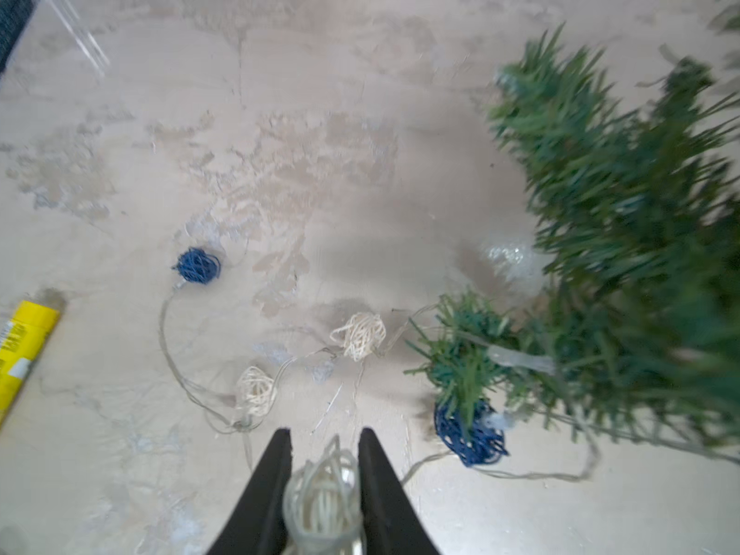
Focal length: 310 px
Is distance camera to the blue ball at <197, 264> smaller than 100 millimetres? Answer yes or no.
no

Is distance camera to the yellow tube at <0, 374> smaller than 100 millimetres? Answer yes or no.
no

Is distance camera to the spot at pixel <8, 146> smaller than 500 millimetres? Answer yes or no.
yes

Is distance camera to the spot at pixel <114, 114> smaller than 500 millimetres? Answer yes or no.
yes

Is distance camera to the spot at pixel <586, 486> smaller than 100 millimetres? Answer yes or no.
no

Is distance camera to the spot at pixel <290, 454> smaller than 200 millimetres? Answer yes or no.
yes

